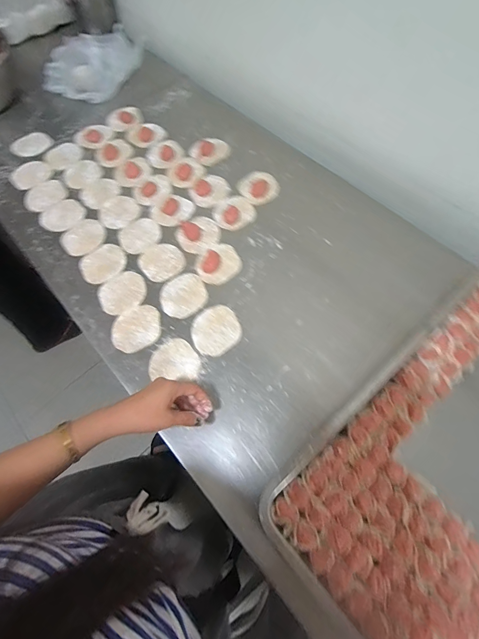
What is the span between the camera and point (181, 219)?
28.25 inches

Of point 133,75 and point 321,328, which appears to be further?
point 133,75

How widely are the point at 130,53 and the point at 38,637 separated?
1174mm

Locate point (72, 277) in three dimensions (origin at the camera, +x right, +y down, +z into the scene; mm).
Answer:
(-326, -84, 676)

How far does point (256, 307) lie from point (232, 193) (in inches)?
11.14

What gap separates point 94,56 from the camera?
86.5 cm

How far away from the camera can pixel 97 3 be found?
2.965ft

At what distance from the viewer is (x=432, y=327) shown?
0.579m

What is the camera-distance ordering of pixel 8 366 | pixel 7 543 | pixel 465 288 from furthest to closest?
pixel 8 366, pixel 465 288, pixel 7 543

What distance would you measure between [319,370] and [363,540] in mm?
225

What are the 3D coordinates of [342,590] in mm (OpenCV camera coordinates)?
(122, 320, 453)

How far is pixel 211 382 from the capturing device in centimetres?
58.5

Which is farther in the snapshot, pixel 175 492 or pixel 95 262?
pixel 175 492

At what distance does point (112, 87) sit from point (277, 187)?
57.5 centimetres

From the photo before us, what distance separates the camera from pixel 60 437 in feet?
1.347

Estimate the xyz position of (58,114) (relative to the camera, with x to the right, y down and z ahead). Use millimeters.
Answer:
(-481, -548, 881)

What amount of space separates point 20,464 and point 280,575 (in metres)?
0.350

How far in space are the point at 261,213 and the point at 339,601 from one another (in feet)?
2.036

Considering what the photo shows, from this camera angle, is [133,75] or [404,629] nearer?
[404,629]

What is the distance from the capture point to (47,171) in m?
0.786

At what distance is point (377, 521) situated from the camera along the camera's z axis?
0.477 m

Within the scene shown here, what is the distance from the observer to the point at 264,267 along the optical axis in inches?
26.25

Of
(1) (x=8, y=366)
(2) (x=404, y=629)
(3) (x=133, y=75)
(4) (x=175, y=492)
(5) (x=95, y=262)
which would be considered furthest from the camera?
(1) (x=8, y=366)
